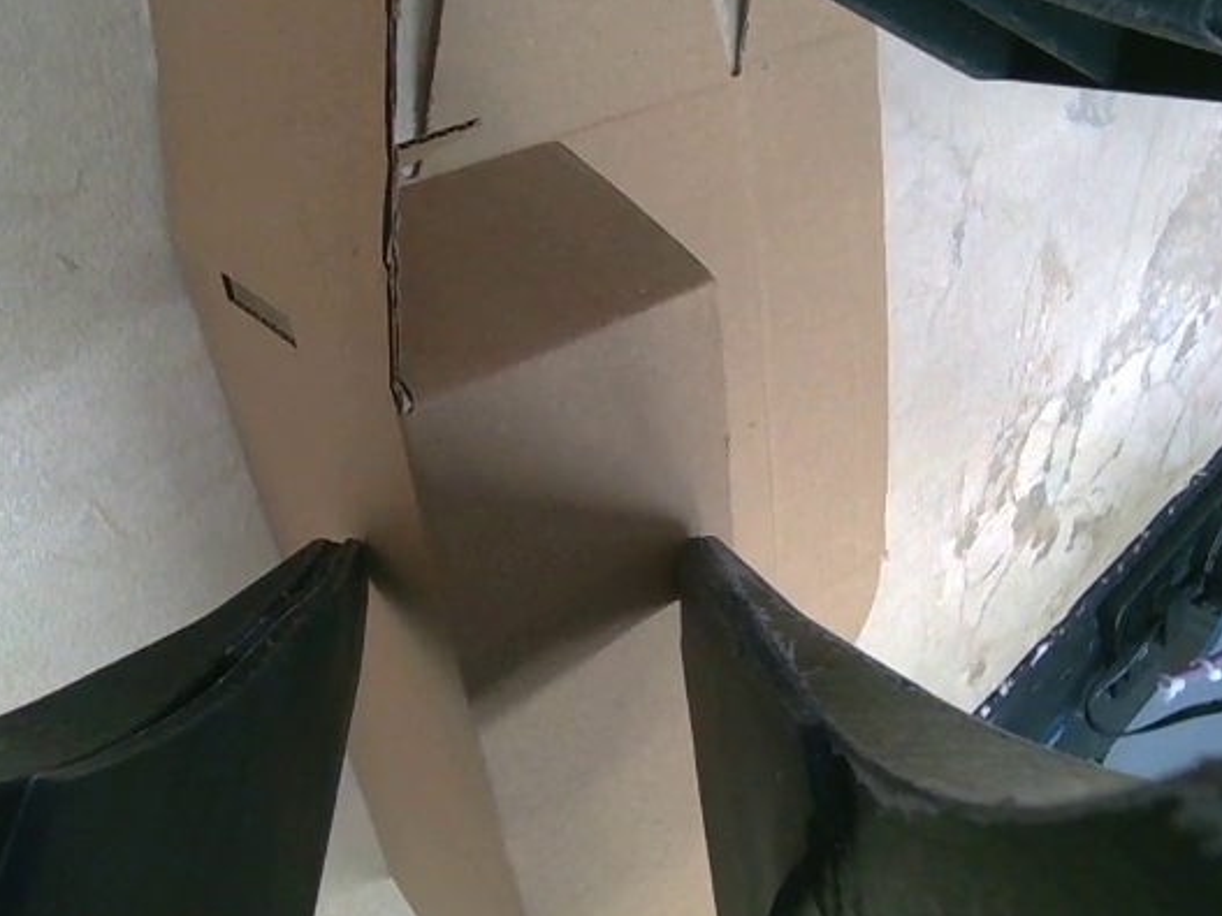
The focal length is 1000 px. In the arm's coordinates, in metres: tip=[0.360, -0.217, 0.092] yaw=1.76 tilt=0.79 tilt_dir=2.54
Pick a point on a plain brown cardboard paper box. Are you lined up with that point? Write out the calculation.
Plain brown cardboard paper box: at (580, 59)
Where the gripper would land if lowered straight down: (519, 560)
Offset right in the image ≈ 0.065 m
Offset up in the image ≈ 0.072 m
Image right, in the arm's axes = (cos(yaw), sin(yaw)) = (cos(1.76), sin(1.76)) = (-0.188, 0.982)
Image up, in the arm's axes = (-sin(yaw), cos(yaw)) = (-0.982, -0.188)
Move = offset right × image right + offset up × image up = 0.065 × (-0.188, 0.982) + 0.072 × (-0.982, -0.188) = (-0.083, 0.050) m
Goal = tip + move = (0.360, -0.217) + (-0.083, 0.050) = (0.277, -0.167) m
Distance to move = √((-0.083)² + 0.050²) = 0.097 m
Lined up (within 0.02 m)? 0.097 ≥ 0.02, so no
